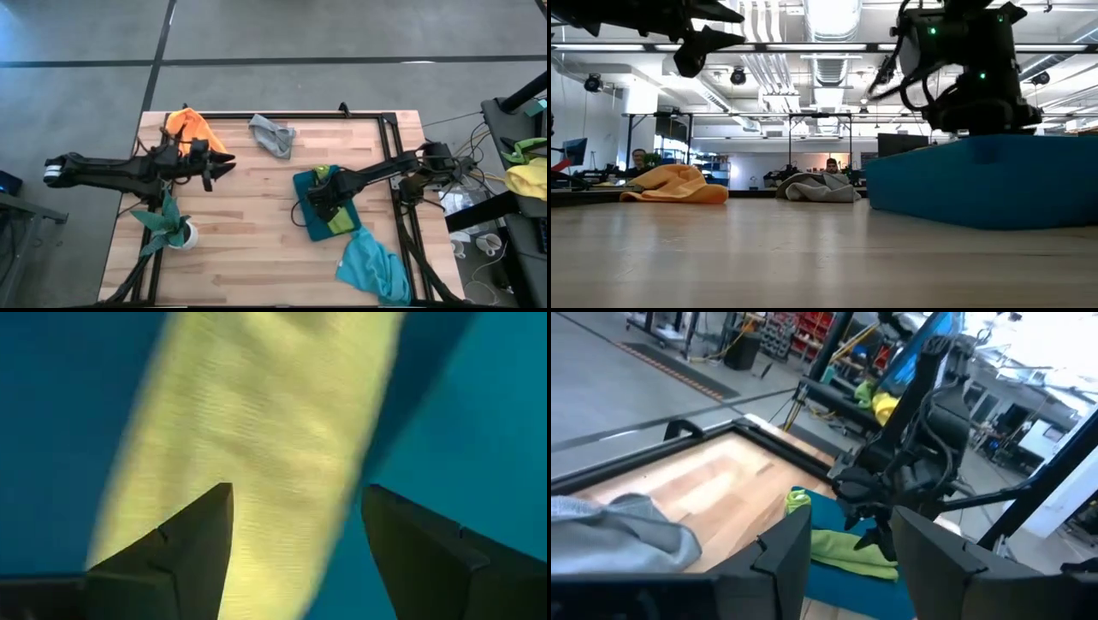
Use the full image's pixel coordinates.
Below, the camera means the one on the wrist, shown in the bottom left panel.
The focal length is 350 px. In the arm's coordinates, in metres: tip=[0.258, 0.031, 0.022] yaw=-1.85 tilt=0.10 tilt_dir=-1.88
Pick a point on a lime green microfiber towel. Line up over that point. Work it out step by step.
Lime green microfiber towel: at (266, 417)
Spot straight below the gripper: (296, 464)
Gap right in the image ≈ -0.012 m
Gap up in the image ≈ 0.019 m
Image right, in the arm's axes = (cos(yaw), sin(yaw)) = (cos(-1.85), sin(-1.85)) = (-0.276, -0.961)
Image up, in the arm's axes = (-sin(yaw), cos(yaw)) = (0.961, -0.276)
Move = gap right * image right + gap up * image up = -0.012 * (-0.276, -0.961) + 0.019 * (0.961, -0.276) = (0.022, 0.006) m
New position = tip + move = (0.258, 0.031) + (0.022, 0.006) = (0.280, 0.037) m
Distance to move = sqrt(0.022^2 + 0.006^2) = 0.023 m
Lined up already (within 0.02 m)? 0.023 >= 0.02, so no
